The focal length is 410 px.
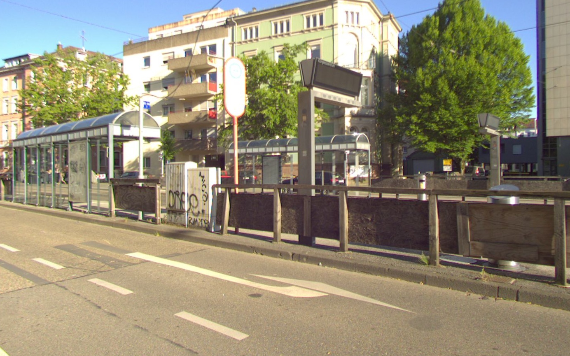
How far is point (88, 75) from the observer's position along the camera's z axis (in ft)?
152

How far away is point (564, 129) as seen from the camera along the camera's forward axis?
33.2 meters

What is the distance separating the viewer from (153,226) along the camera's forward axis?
939 centimetres

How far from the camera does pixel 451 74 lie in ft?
93.4

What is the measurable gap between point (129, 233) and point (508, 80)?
3632 cm

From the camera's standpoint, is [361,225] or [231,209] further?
[231,209]

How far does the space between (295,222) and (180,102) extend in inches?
1528

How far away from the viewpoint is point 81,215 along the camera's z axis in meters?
12.0

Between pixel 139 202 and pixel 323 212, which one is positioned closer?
pixel 323 212

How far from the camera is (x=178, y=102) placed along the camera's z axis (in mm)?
43470

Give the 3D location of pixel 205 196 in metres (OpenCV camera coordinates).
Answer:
(-1.69, 0.38, 8.75)

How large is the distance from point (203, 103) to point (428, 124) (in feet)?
75.1

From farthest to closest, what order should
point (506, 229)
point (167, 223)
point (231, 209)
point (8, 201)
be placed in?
point (8, 201) > point (167, 223) > point (231, 209) > point (506, 229)

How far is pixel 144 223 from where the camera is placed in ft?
32.9

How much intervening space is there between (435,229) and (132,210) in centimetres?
783

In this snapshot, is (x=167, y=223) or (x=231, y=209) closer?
(x=231, y=209)

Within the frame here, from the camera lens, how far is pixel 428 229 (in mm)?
5672

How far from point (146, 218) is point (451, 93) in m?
23.5

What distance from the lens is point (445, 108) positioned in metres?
28.5

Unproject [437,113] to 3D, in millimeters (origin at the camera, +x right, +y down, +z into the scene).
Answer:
(10673, -4377, 28847)

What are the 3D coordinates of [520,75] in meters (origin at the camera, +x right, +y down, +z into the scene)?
(17.75, -7.50, 31.04)

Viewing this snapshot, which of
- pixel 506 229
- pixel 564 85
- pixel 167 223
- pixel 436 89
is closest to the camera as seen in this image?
pixel 506 229

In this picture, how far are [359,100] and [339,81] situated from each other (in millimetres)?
701
